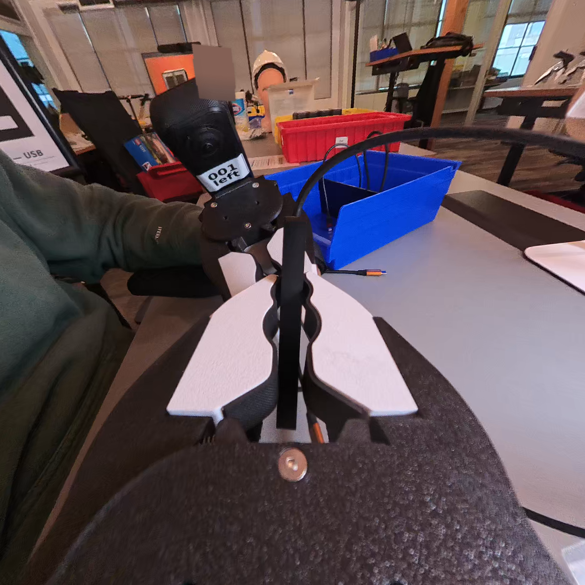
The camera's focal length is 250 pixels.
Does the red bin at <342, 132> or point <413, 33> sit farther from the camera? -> point <413, 33>
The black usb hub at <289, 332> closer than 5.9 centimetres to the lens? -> No.
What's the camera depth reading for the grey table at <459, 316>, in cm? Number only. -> 28.1
